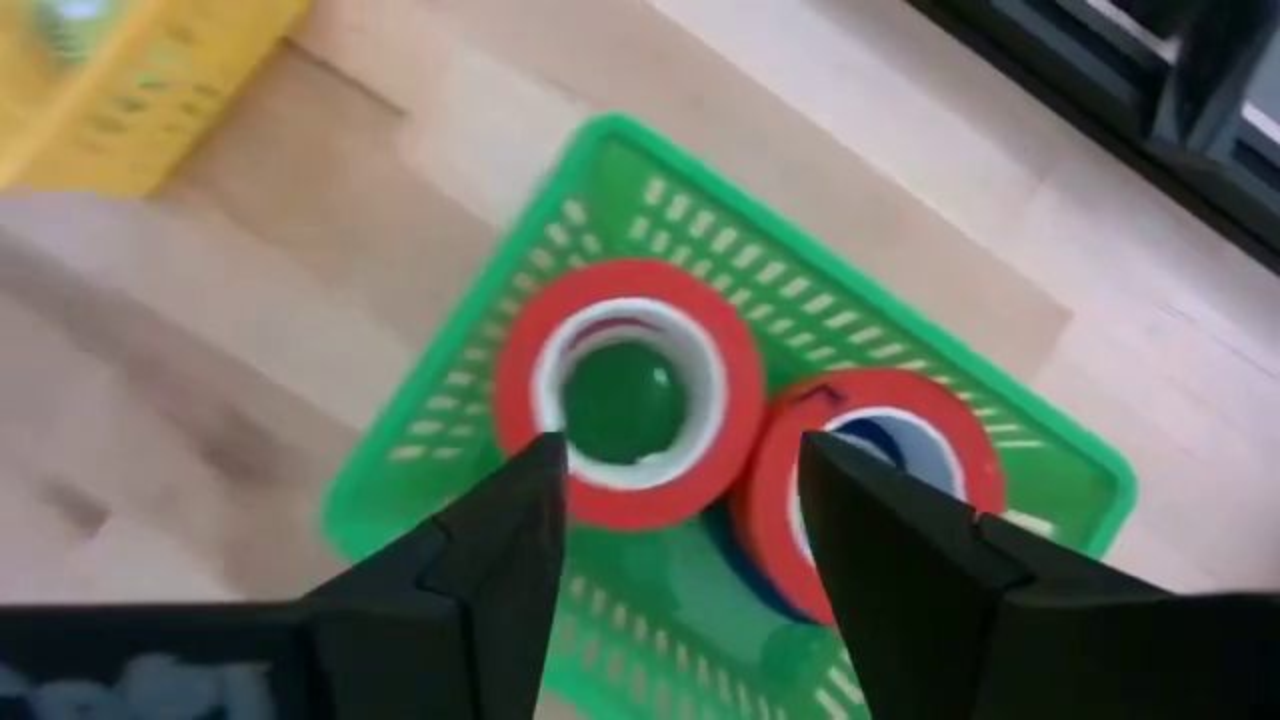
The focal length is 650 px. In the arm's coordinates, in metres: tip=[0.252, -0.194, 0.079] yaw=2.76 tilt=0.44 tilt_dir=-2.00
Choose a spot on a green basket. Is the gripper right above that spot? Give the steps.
Green basket: at (673, 649)
Spot straight below the gripper: (679, 455)
Offset right in the image: about 0.003 m
Offset up in the image: about -0.060 m
Image right, in the arm's axes = (cos(yaw), sin(yaw)) = (cos(2.76), sin(2.76)) = (-0.928, 0.372)
Image up, in the arm's axes = (-sin(yaw), cos(yaw)) = (-0.372, -0.928)
Move = offset right * image right + offset up * image up = 0.003 * (-0.928, 0.372) + (-0.060) * (-0.372, -0.928) = (0.020, 0.057) m
New position = tip + move = (0.252, -0.194) + (0.020, 0.057) = (0.272, -0.137) m
Length of the move = sqrt(0.020^2 + 0.057^2) = 0.060 m
Lined up (within 0.02 m)? 0.060 >= 0.02, so no
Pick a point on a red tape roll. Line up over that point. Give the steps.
Red tape roll: at (621, 301)
Spot straight below the gripper: (679, 455)
Offset right in the image: about -0.014 m
Offset up in the image: about 0.034 m
Image right, in the arm's axes = (cos(yaw), sin(yaw)) = (cos(2.76), sin(2.76)) = (-0.928, 0.372)
Image up, in the arm's axes = (-sin(yaw), cos(yaw)) = (-0.372, -0.928)
Move = offset right * image right + offset up * image up = -0.014 * (-0.928, 0.372) + 0.034 * (-0.372, -0.928) = (0.000, -0.037) m
New position = tip + move = (0.252, -0.194) + (0.000, -0.037) = (0.252, -0.231) m
Length of the move = sqrt(0.000^2 + (-0.037)^2) = 0.037 m
Lined up before the move (within 0.02 m)? 0.037 >= 0.02, so no
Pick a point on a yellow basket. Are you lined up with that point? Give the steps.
Yellow basket: at (101, 127)
Spot straight below the gripper: (679, 455)
Offset right in the image: about -0.136 m
Offset up in the image: about 0.075 m
Image right, in the arm's axes = (cos(yaw), sin(yaw)) = (cos(2.76), sin(2.76)) = (-0.928, 0.372)
Image up, in the arm's axes = (-sin(yaw), cos(yaw)) = (-0.372, -0.928)
Move = offset right * image right + offset up * image up = -0.136 * (-0.928, 0.372) + 0.075 * (-0.372, -0.928) = (0.098, -0.120) m
New position = tip + move = (0.252, -0.194) + (0.098, -0.120) = (0.350, -0.314) m
Length of the move = sqrt(0.098^2 + (-0.120)^2) = 0.155 m
Lined up (within 0.02 m)? 0.155 >= 0.02, so no
